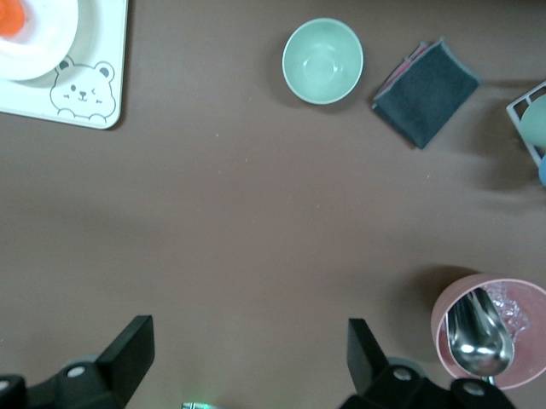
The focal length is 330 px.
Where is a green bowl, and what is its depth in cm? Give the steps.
Position in the image: (322, 55)
Edge pixels: (322, 18), (322, 104)
Span in pixels = 104 - 18 = 86 px
Real span: about 12.6 cm
Distance = focal length * real span / span in pixels = 330 * 12.6 / 86 = 48.3 cm
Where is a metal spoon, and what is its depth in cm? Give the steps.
Position in the image: (480, 340)
Edge pixels: (452, 355), (504, 325)
Span in pixels = sqrt((504 - 452)^2 + (355 - 325)^2) = 60 px
Real span: about 10.2 cm
Distance = focal length * real span / span in pixels = 330 * 10.2 / 60 = 56.1 cm
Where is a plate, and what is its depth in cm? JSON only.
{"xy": [31, 53], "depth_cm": 55.2}
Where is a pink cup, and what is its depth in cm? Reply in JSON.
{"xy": [527, 365], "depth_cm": 55.7}
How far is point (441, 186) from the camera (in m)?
0.571
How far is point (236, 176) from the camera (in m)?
0.583
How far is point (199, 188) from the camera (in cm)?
59.0
